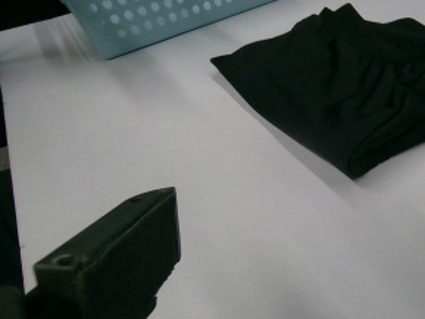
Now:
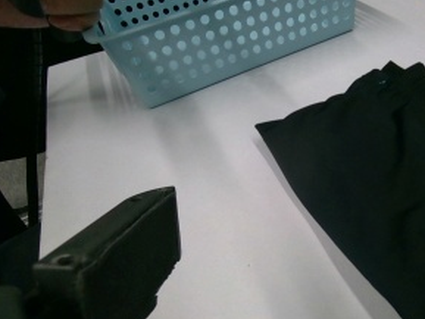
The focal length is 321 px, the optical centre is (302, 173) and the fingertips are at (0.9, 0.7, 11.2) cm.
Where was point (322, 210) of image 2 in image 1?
[272, 111]
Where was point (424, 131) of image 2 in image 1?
[353, 51]
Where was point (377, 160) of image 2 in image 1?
[316, 73]
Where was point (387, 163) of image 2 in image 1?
[325, 75]
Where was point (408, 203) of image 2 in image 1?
[341, 96]
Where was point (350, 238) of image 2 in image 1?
[295, 123]
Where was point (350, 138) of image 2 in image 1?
[294, 61]
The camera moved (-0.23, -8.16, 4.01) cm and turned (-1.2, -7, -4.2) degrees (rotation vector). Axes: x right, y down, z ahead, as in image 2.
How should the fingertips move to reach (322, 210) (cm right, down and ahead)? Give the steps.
Same point in image 1: (272, 111)
Lens distortion: small
Without the rotation = (272, 111) rotated by (1.2, 7, 4.2) degrees = (316, 104)
Parallax in y = 104 − 210 = -106 px
Pixels from centre = 104 − 173 = -69 px
Depth = (focal length × move down − pixels from centre × move ahead) ÷ parallax = (321 × (-8.16) − (-69) × 4.01) ÷ (-106) = (-2619.36 − (-276.69)) ÷ (-106) = -2342.67 ÷ (-106) = 22.1 cm
Right of the camera = (x − centre x) × depth ÷ focal length = (322 − 302) × 22.1 ÷ 321 = 1.4 cm
Down from the camera = (y − centre y) × depth ÷ focal length = (210 − 173) × 22.1 ÷ 321 = 2.5 cm
From the fingertips = (right, down, depth) − fingertips = (1.4, 2.5, 22.1) − (0.9, 0.7, 11.2) = (0.5, 1.8, 10.9) cm
Between the fingers? no
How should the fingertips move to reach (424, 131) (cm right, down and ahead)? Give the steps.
Same point in image 1: (353, 51)
Lens distortion: small
Without the rotation = (353, 51) rotated by (1.2, 7, 4.2) degrees = (404, 45)
Parallax in y = 45 − 131 = -86 px
Pixels from centre = 45 − 173 = -128 px
Depth = (focal length × move down − pixels from centre × move ahead) ÷ parallax = (321 × (-8.16) − (-128) × 4.01) ÷ (-86) = (-2619.36 − (-513.28)) ÷ (-86) = -2106.08 ÷ (-86) = 24.5 cm
Right of the camera = (x − centre x) × depth ÷ focal length = (424 − 302) × 24.5 ÷ 321 = 9.3 cm
Down from the camera = (y − centre y) × depth ÷ focal length = (131 − 173) × 24.5 ÷ 321 = -3.2 cm
From the fingertips = (right, down, depth) − fingertips = (9.3, -3.2, 24.5) − (0.9, 0.7, 11.2) = (8.4, -3.9, 13.3) cm
Between the fingers? no
